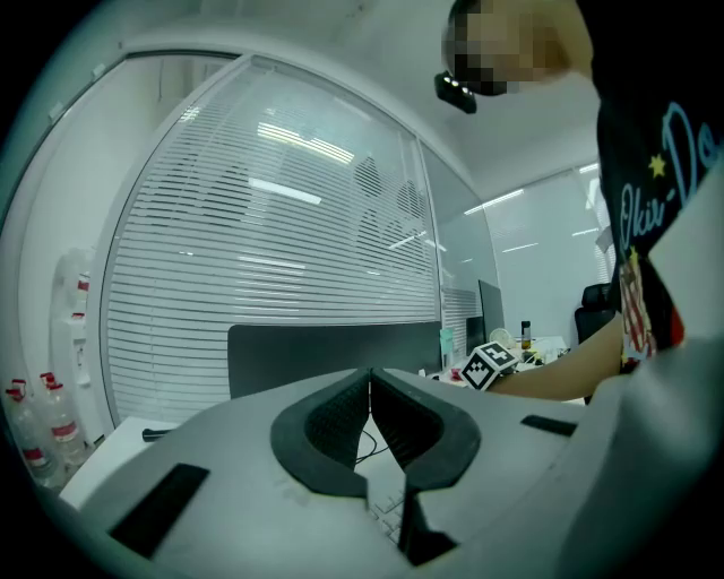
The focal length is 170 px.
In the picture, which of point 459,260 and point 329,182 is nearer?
point 329,182

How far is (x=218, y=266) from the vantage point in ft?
1.170

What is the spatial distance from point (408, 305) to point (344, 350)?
37.7cm

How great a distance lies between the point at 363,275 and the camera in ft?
2.012

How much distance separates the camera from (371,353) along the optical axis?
50.9cm

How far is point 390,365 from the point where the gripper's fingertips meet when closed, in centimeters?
49.4

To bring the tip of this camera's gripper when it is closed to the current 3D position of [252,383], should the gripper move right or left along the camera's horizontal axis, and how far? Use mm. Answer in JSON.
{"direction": "left", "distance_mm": 258}

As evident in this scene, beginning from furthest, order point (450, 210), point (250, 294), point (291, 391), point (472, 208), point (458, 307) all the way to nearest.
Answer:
point (472, 208)
point (450, 210)
point (458, 307)
point (250, 294)
point (291, 391)

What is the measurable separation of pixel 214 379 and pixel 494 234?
2.371 meters

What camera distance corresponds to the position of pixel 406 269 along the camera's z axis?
74.5cm

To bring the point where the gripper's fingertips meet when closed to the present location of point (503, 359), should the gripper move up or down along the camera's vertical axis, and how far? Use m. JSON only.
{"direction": "down", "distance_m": 0.071}

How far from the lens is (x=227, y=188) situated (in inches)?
14.82

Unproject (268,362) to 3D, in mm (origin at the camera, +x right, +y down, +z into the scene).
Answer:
(-217, 171, 349)

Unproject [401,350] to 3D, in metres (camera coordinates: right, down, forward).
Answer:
(0.137, 0.219, 0.581)

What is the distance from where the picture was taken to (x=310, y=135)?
0.556 meters

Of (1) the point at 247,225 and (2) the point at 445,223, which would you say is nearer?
(1) the point at 247,225

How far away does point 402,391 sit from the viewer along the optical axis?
0.249 feet

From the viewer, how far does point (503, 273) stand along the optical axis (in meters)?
1.494

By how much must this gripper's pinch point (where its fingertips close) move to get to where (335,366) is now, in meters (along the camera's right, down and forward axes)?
(-0.082, 0.161, 0.329)

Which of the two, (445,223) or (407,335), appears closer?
(407,335)

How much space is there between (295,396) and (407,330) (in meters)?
0.582

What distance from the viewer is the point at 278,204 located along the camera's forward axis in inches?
18.33

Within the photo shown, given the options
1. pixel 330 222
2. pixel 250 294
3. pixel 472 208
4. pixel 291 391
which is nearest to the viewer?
pixel 291 391

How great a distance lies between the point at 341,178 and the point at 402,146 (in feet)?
2.207

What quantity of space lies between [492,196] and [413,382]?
2.321m

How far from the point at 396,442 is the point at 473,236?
1.593m

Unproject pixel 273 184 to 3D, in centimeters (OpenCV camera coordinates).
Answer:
(-28.4, -33.1, 45.9)
